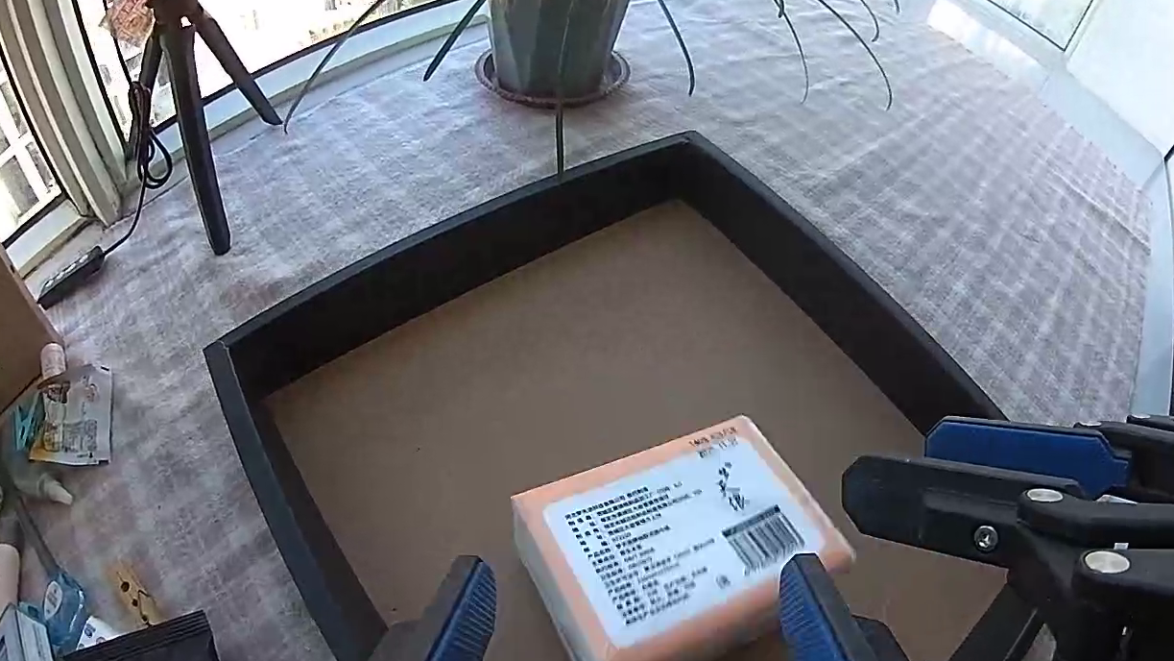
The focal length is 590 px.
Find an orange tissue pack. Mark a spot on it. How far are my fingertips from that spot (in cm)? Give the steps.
Where the fingertips would meet: at (640, 563), depth ~ 13.1 cm
Orange tissue pack: at (678, 548), depth ~ 20.9 cm
Forward = object depth - fingertip depth = 20.9 - 13.1 = 7.8 cm
Right of the fingertips ~ 1.3 cm
Down from the fingertips ~ 1.5 cm
Total distance = sqrt(forward**2 + right**2 + down**2) = sqrt(7.8**2 + 1.3**2 + 1.5**2) = 8.0 cm
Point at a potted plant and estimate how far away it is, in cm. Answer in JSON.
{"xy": [555, 10], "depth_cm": 36.2}
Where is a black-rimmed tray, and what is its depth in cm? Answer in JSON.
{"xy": [478, 240], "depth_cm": 30.7}
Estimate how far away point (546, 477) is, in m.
0.276
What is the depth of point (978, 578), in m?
0.287
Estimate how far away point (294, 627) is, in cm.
22.0
